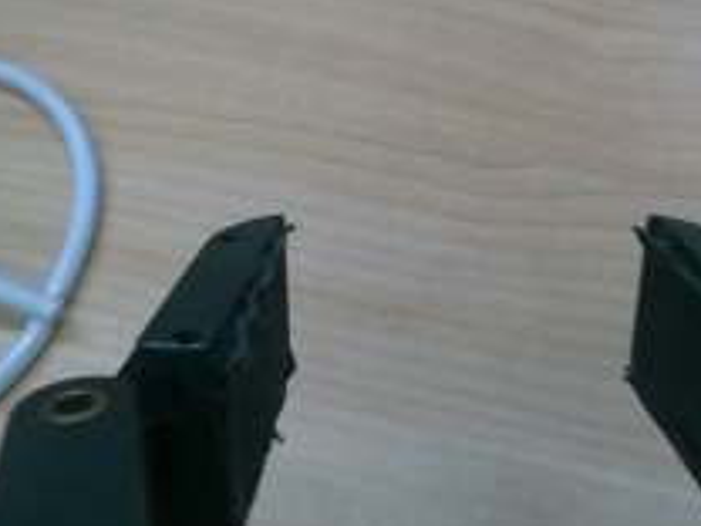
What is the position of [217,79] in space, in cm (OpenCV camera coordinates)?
(-3.8, -5.2, 20.9)

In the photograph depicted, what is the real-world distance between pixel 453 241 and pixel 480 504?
61 mm

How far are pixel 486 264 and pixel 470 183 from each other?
0.080 ft

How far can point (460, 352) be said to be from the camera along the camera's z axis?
0.516 feet

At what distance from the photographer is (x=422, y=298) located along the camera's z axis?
165 mm

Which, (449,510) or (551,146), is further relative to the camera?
(551,146)

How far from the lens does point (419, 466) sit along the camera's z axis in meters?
0.14

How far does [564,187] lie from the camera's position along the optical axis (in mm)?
180

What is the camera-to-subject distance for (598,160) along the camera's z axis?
0.18 m

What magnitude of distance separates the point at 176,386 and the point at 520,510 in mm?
89

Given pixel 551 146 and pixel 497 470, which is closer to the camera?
pixel 497 470

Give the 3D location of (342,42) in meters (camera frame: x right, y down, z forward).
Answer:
(-0.002, -0.065, 0.214)

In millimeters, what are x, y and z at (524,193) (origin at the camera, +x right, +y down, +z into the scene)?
(43, -17, 179)

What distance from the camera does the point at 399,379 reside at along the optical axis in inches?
6.09

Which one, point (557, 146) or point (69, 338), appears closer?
point (69, 338)

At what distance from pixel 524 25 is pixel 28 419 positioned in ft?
0.61

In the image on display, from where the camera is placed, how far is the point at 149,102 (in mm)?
205

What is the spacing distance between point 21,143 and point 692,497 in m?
0.18

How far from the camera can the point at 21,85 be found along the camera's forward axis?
0.21 metres

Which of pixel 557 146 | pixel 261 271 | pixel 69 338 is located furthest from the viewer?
pixel 557 146

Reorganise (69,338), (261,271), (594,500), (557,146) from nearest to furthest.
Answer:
1. (261,271)
2. (594,500)
3. (69,338)
4. (557,146)

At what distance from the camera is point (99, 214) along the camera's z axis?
0.18 meters
